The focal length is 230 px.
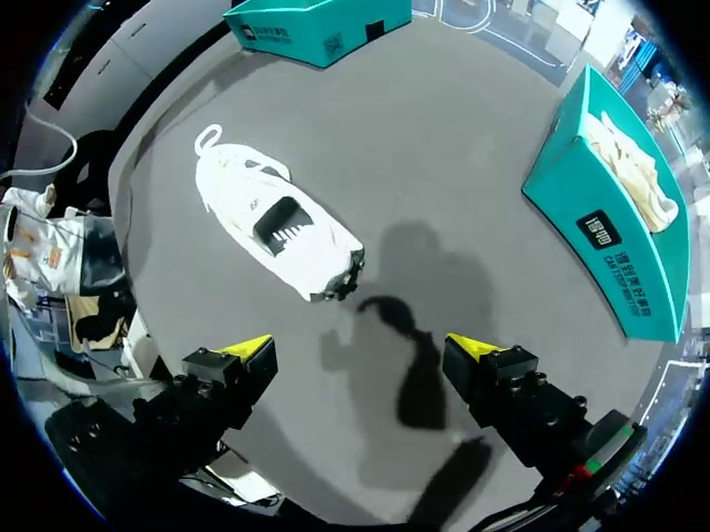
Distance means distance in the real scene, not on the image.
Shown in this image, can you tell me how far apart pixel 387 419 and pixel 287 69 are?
62.7cm

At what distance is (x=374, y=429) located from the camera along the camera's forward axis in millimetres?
238

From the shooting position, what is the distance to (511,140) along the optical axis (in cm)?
27.6

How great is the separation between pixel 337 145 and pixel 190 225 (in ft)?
0.910

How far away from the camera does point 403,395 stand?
243 mm

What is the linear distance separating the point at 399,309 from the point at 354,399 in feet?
0.415

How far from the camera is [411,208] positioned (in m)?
0.279

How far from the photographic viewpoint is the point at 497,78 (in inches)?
11.71

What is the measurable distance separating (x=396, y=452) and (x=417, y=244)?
27.9 cm

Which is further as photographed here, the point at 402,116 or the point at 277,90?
the point at 277,90

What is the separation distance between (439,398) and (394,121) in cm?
37.9

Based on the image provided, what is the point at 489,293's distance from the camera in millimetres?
250

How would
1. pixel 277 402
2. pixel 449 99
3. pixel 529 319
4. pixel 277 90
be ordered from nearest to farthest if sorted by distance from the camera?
1. pixel 529 319
2. pixel 277 402
3. pixel 449 99
4. pixel 277 90

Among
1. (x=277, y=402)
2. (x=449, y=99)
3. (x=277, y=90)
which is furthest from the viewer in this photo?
(x=277, y=90)

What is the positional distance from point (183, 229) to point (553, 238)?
1.903 ft

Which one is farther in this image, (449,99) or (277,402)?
(449,99)

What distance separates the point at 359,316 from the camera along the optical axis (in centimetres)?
26.6

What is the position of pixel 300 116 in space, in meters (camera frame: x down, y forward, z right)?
(-0.224, 0.326, -0.097)

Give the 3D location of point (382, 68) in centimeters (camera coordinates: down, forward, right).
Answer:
(-33.9, 32.6, 4.0)

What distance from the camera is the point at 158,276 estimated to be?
0.319 m

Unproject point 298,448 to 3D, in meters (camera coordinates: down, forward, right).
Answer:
(0.275, 0.242, -0.087)

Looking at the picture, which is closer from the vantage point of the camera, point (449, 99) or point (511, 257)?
point (511, 257)

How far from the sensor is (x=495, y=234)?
0.853 ft
